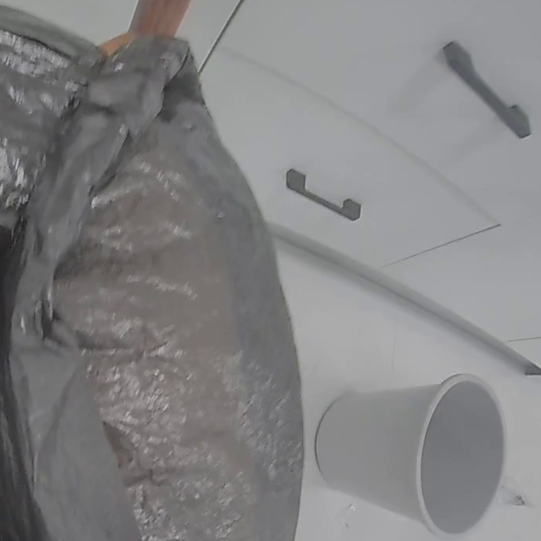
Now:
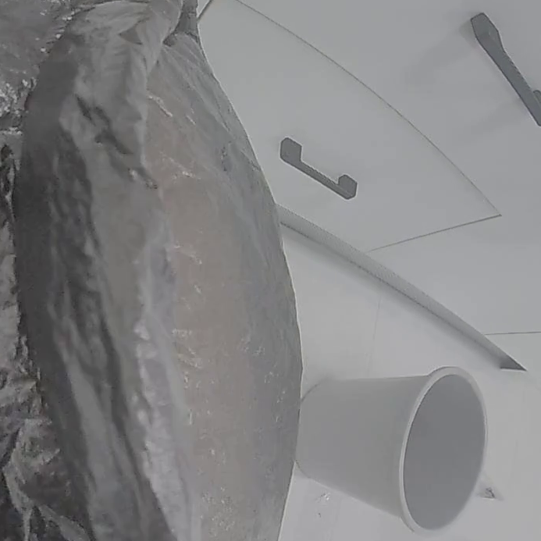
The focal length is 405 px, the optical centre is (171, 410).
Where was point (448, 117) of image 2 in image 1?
[436, 139]
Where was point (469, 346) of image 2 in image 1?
[490, 354]
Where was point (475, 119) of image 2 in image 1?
[461, 138]
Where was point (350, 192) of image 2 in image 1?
[354, 214]
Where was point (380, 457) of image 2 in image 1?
[398, 464]
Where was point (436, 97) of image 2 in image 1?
[422, 121]
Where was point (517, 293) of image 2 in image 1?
[528, 298]
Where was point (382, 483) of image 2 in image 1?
[403, 491]
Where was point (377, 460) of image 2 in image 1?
[395, 468]
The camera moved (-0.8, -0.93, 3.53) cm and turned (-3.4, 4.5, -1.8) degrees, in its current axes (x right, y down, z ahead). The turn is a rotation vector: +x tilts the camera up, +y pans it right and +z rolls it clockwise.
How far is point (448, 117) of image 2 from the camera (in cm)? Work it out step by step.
Match in image 1: (436, 139)
Lens distortion: too large to triangulate
Depth ≈ 26.0 cm
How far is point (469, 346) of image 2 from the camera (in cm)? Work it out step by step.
Match in image 1: (490, 354)
Lens distortion: too large to triangulate
Depth ≈ 87.9 cm
